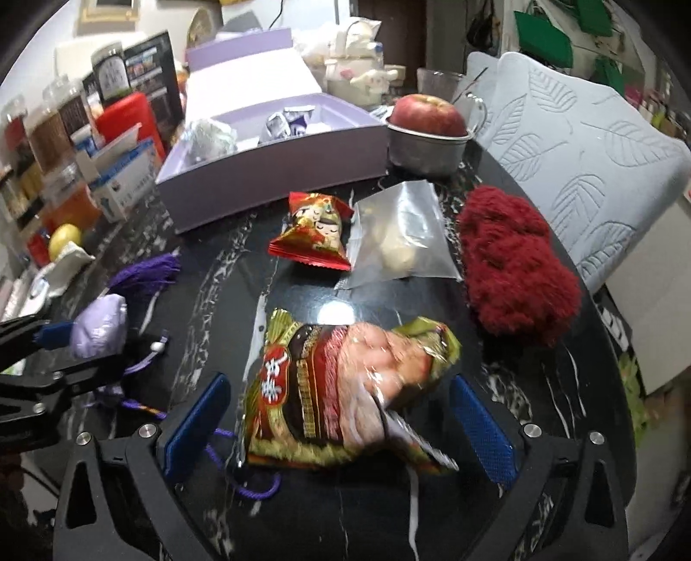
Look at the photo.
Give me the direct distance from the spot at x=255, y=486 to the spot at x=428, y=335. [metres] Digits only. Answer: 0.108
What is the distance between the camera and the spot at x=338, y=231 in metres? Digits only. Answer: 0.172
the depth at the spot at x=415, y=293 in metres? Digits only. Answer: 0.165
